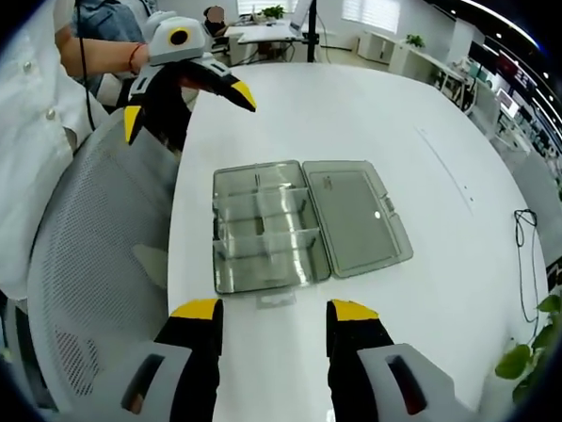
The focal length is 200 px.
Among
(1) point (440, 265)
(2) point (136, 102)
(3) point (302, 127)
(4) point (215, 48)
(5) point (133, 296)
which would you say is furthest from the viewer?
(4) point (215, 48)

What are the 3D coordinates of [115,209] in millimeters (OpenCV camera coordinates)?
(-225, -3, 203)

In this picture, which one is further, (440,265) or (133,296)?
(440,265)

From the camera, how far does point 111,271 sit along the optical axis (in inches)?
6.53

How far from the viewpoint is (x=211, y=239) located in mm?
246

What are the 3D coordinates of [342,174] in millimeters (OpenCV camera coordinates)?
(87, -51, 272)

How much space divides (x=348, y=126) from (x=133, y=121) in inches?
15.23

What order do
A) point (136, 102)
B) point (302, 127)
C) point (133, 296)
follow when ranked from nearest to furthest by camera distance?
point (136, 102) → point (133, 296) → point (302, 127)

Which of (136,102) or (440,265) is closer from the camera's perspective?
(136,102)

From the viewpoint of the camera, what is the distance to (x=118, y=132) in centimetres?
20.5

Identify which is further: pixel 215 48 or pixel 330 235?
pixel 215 48

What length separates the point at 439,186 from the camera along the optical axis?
305 mm

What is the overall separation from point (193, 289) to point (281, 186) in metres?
0.184

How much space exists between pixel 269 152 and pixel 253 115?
0.430 ft

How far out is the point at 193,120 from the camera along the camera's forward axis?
395mm

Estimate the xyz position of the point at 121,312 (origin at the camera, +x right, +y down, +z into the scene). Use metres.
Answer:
(-0.178, 0.114, 0.149)

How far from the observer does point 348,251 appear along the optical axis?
0.212 meters

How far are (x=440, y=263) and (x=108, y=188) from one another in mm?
490

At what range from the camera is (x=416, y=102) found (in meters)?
0.518

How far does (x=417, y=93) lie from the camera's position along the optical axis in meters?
0.575

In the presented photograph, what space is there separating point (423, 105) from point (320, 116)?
0.472m

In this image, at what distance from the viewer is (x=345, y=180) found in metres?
0.267

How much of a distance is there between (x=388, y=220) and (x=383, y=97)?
0.482 metres
